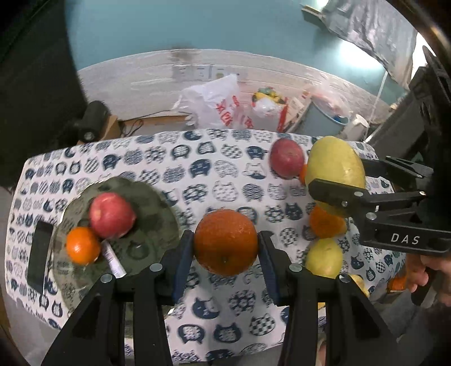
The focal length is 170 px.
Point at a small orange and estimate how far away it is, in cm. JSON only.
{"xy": [226, 248], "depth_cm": 10.1}
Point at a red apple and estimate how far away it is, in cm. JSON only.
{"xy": [112, 215], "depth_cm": 20.6}
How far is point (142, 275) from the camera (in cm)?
6.7
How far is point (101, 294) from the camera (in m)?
0.049
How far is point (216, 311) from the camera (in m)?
0.194
